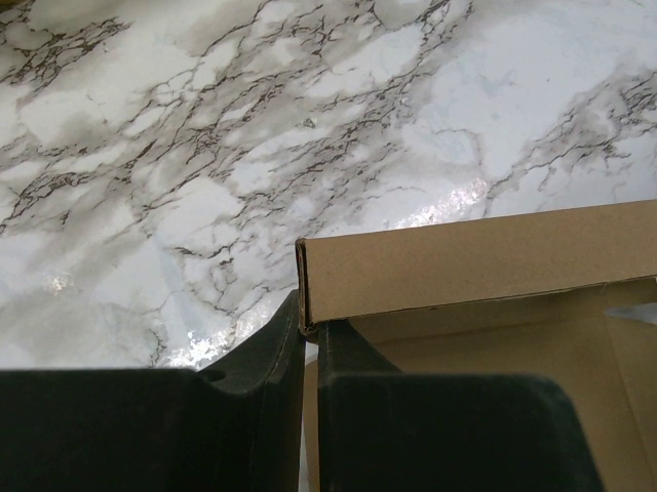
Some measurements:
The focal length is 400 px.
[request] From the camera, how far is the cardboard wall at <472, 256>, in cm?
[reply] 10.7
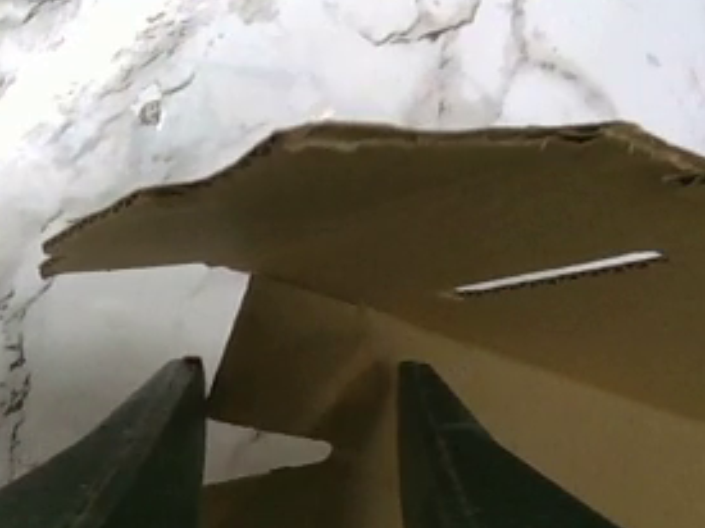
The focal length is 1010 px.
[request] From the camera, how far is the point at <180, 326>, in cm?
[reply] 17.9
